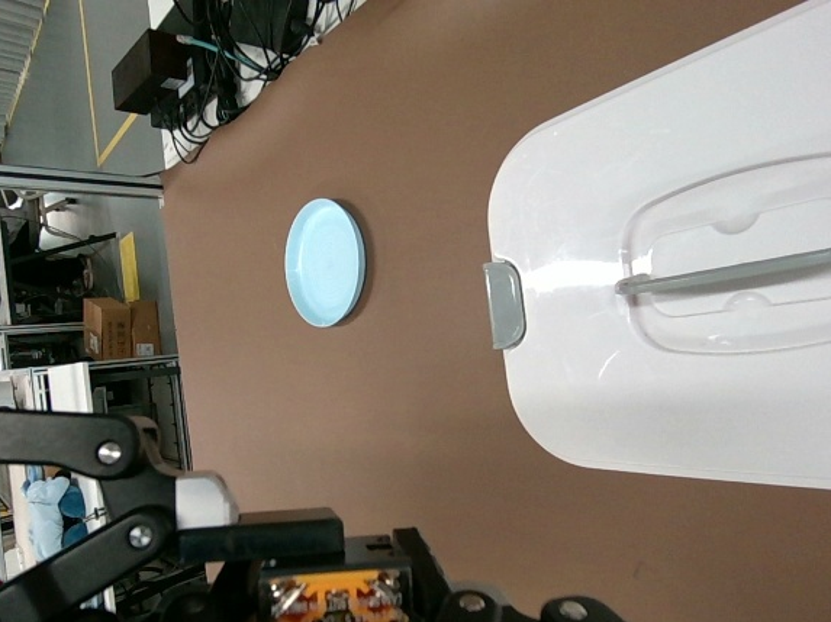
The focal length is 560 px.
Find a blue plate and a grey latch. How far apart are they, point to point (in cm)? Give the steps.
Blue plate: pixel (327, 264), depth ≈ 82.2 cm
Grey latch: pixel (503, 283), depth ≈ 40.8 cm
Gap across the image ≈ 17.8 cm
Depth gap = 82.2 - 40.8 = 41.4 cm
Total distance = √(gap across the image² + depth gap²) = √(17.8² + 41.4²) = 45.1 cm
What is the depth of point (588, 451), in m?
0.377
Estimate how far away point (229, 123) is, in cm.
102.4
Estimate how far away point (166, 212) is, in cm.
128.9
